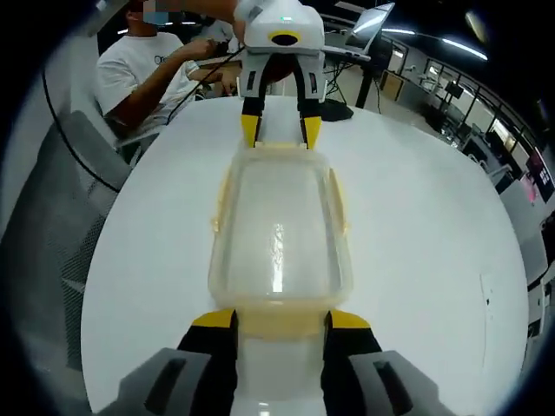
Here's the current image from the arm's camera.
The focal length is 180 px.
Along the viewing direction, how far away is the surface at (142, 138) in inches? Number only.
18.9
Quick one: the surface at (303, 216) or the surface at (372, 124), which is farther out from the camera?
surface at (372, 124)
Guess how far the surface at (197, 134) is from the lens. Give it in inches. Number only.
11.0
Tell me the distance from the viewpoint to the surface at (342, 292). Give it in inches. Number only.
5.4
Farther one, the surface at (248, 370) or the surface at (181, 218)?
surface at (181, 218)
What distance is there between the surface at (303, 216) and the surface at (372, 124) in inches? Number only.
12.8
